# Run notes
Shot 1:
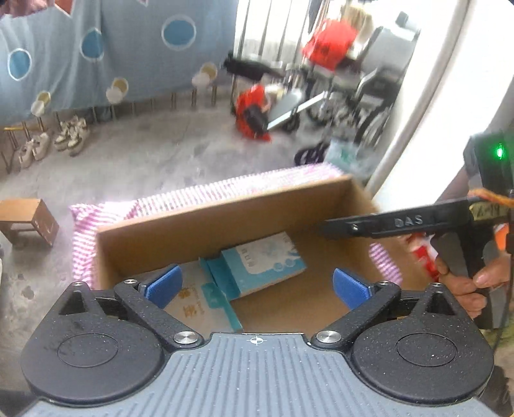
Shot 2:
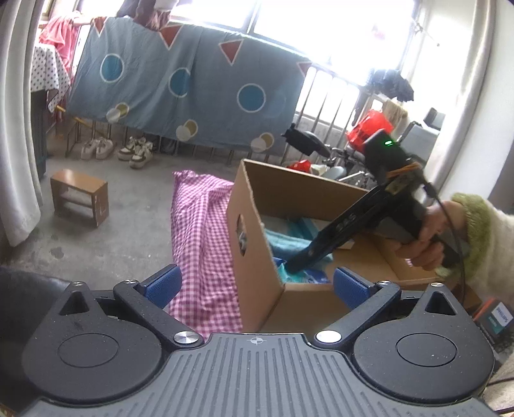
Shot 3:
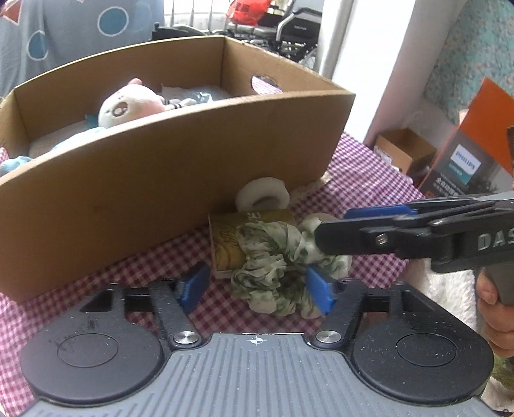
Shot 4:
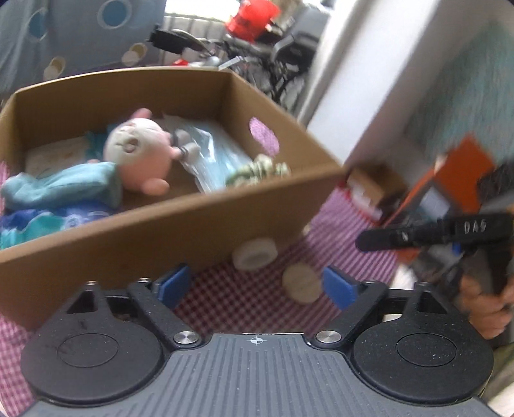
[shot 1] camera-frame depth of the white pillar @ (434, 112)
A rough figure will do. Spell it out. Seventy-three centimetres.
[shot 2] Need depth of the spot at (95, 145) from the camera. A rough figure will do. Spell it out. One hundred thirty-six centimetres.
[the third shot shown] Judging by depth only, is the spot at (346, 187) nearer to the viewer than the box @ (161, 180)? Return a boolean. False
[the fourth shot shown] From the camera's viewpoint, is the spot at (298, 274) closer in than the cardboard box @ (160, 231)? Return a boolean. False
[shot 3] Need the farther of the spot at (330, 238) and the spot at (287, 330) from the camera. The spot at (287, 330).
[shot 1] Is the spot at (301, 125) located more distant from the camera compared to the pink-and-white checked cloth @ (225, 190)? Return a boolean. True
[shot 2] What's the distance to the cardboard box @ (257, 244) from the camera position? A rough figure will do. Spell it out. Twenty-six centimetres.
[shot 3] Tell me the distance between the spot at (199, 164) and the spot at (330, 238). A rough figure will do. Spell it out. Ten centimetres.
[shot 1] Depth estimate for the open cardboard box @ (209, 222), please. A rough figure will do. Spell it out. Twenty-eight centimetres.
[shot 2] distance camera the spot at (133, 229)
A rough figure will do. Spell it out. Ninety-eight centimetres.
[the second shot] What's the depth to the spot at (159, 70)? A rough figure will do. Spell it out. One hundred thirty-three centimetres.
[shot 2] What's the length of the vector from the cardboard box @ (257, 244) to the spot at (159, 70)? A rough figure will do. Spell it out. One hundred sixty centimetres.
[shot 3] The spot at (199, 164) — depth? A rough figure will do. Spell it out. Sixteen centimetres.
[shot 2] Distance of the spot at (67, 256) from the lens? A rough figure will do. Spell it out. Seventy-one centimetres.
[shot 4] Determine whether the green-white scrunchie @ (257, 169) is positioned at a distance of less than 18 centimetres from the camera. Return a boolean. False
